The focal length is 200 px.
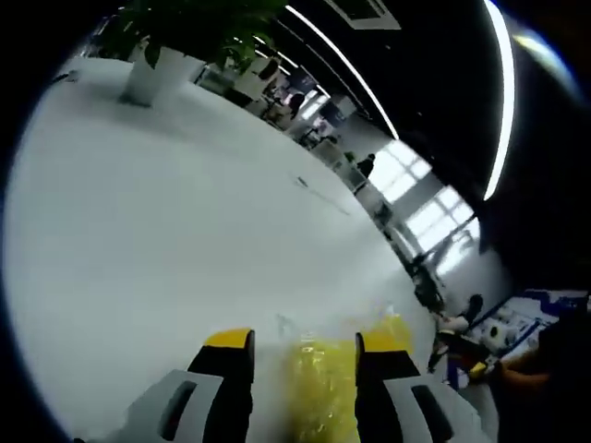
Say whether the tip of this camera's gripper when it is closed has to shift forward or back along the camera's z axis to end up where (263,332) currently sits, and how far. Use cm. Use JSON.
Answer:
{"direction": "forward", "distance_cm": 3.1}

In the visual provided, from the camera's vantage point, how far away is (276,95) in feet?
8.174

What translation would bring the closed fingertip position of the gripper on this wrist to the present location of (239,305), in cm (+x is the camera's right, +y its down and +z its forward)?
(-5.5, 0.6, 3.2)

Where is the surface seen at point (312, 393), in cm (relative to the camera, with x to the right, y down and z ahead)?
(0.6, 14.1, 13.8)

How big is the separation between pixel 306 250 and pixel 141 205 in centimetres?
23.6

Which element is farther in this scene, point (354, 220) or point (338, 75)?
point (338, 75)

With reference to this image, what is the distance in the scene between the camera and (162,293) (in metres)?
0.110

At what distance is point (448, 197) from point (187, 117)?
5144mm

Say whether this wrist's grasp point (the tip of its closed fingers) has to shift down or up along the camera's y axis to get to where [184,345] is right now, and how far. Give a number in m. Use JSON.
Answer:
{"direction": "down", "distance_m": 0.021}

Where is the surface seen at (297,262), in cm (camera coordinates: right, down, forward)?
(-1.1, 3.2, 26.7)

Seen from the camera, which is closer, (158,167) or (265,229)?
(158,167)

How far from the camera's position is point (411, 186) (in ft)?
14.331

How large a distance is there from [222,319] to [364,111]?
6653mm

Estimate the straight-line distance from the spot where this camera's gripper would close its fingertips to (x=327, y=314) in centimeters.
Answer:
12.6

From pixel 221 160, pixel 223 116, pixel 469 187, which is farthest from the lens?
pixel 469 187

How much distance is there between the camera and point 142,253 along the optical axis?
4.43 inches

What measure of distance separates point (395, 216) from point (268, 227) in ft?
15.921

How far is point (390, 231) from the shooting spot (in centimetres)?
230.6

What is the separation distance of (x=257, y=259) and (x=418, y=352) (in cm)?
47.1

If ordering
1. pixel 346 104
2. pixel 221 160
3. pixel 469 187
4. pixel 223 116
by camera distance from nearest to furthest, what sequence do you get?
pixel 221 160
pixel 223 116
pixel 469 187
pixel 346 104

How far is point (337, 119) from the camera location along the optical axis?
124.19 inches

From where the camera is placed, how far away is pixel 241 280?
17.7 centimetres

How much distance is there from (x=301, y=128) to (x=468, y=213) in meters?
4.132

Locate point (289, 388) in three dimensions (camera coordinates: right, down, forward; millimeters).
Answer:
(-14, 125, 130)

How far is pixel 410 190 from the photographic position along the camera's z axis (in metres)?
4.373

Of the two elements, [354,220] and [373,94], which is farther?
[373,94]

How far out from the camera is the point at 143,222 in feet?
0.414
